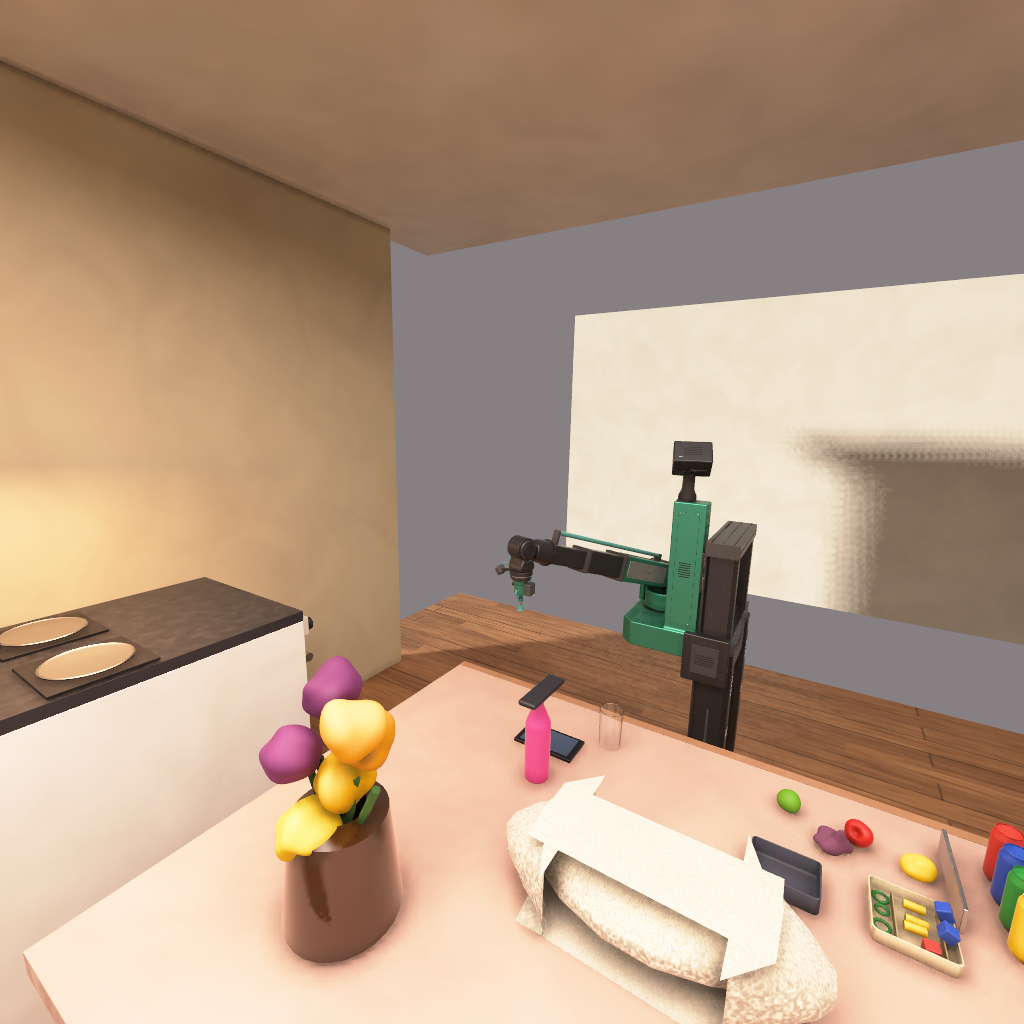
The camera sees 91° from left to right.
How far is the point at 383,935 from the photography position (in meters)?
0.90

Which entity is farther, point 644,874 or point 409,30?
point 409,30

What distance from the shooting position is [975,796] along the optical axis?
7.598 ft

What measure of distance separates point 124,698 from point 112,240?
1.64 metres

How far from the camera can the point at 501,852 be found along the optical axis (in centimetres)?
108.8

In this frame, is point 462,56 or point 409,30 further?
point 462,56

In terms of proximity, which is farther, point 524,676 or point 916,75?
point 524,676

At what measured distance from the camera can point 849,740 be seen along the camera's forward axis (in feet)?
8.87

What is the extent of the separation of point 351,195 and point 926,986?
3.27m

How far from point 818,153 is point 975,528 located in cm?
347.0

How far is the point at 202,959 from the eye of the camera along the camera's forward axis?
0.87 meters

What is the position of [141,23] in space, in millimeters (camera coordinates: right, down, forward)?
(-1040, -1371, 1408)

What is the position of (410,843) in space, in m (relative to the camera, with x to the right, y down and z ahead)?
(-0.224, 0.731, 1.106)

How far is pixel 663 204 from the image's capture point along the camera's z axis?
254.5cm

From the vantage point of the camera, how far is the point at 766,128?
1861 mm

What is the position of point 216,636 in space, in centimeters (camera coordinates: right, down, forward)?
(-96.9, 40.8, 164.5)

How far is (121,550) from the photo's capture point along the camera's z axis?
6.555 ft

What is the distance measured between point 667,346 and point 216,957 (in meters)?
5.19

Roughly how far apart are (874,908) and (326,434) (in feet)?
9.00

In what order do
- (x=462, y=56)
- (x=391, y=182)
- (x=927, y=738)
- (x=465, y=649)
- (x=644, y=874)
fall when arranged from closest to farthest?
(x=644, y=874) < (x=462, y=56) < (x=391, y=182) < (x=927, y=738) < (x=465, y=649)

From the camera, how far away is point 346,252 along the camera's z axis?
272.1 centimetres

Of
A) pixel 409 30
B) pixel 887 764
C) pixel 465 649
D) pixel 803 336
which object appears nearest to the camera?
pixel 409 30

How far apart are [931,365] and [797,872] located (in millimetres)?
4398
